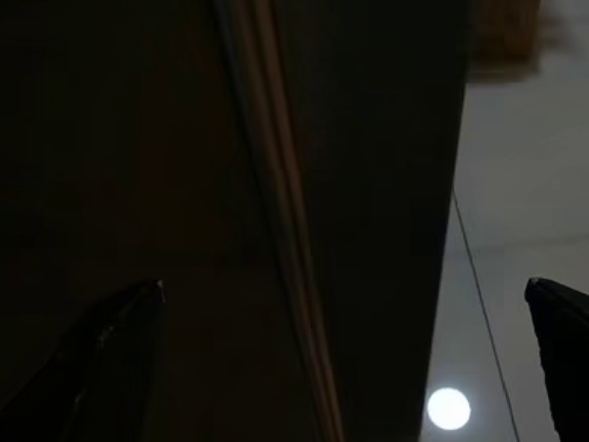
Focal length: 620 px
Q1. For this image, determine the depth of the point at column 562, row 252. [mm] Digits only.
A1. 888

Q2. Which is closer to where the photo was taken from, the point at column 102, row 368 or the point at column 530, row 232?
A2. point at column 102, row 368

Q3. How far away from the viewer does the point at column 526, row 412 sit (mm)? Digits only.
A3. 758

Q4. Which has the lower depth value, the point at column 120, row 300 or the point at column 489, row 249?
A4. point at column 120, row 300

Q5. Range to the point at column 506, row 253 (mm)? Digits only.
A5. 899

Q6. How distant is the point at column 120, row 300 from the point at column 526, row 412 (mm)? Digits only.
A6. 763

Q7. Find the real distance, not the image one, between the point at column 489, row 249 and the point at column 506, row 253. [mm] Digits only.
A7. 25

